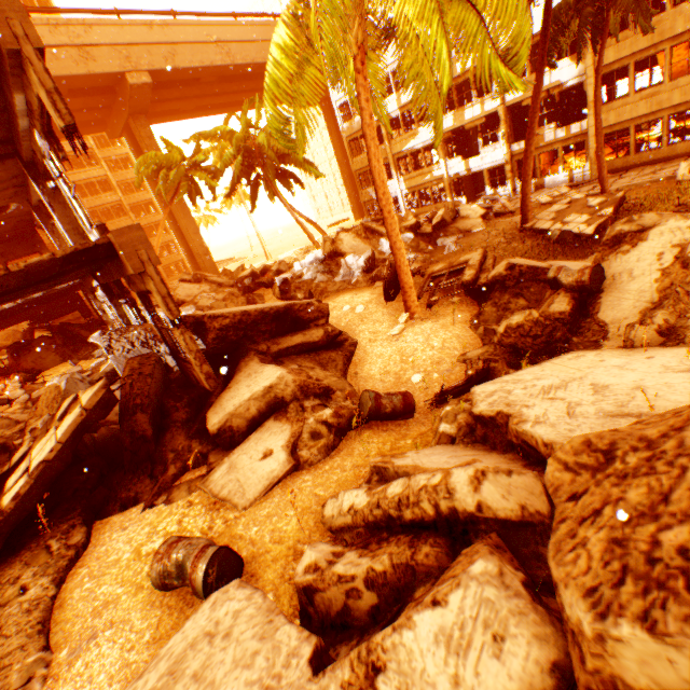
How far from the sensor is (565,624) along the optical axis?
1651 millimetres

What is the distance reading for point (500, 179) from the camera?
109 ft

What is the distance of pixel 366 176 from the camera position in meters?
44.3

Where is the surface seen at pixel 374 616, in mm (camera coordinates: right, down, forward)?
(255, 2329, 2963)

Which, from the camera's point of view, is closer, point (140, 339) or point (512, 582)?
point (512, 582)

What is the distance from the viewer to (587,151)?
69.5ft

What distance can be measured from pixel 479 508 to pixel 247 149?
29.3 metres

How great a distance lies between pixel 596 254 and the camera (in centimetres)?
714

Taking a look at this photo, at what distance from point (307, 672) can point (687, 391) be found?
4.07 m

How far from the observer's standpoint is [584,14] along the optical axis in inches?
460

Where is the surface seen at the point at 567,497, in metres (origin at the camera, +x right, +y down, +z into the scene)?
(1.31, 0.90, 2.03)

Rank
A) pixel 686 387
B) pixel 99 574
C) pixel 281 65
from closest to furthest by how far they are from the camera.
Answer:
pixel 686 387 → pixel 99 574 → pixel 281 65

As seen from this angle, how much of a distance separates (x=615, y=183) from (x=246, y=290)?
19.9 metres

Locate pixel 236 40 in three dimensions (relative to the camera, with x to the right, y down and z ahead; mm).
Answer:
(-8990, -25271, 28625)

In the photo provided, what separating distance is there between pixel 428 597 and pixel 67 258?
20.8 ft

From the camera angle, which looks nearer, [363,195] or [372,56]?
[372,56]

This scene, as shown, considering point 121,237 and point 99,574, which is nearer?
point 99,574

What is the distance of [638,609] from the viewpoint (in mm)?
1329

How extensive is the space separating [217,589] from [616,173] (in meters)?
27.7

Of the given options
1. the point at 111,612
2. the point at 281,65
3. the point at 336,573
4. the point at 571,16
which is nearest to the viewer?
the point at 336,573

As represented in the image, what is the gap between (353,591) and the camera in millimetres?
3021

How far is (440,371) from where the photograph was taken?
7488mm

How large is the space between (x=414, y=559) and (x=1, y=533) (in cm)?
581
